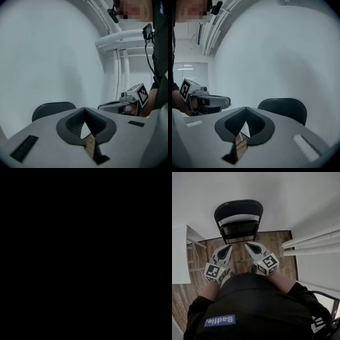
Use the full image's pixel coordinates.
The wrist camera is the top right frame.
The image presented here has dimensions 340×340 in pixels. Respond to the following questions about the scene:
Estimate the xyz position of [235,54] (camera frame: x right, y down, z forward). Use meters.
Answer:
(-0.313, -0.481, 0.686)

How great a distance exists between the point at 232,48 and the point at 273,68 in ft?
2.785

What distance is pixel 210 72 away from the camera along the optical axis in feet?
4.975

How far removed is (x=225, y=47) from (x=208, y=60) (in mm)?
1488

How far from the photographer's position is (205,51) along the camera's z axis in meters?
1.155

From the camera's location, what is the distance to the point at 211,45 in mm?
1062

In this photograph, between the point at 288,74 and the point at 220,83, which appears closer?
the point at 288,74

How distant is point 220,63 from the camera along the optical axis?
1089 mm

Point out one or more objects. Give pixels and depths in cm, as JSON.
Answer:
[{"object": "chair", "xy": [284, 107], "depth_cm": 37.9}]

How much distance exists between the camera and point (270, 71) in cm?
43.8

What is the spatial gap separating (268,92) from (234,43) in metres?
0.956

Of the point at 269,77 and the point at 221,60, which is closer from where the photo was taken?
the point at 269,77

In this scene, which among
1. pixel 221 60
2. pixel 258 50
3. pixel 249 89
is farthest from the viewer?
pixel 221 60

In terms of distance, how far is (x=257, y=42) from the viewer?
45.9 centimetres

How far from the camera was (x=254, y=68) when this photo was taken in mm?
527

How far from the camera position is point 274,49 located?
0.387 m

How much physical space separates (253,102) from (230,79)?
59.7 cm

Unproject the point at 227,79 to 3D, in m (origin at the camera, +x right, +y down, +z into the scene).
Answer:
(-0.572, -0.091, 0.896)
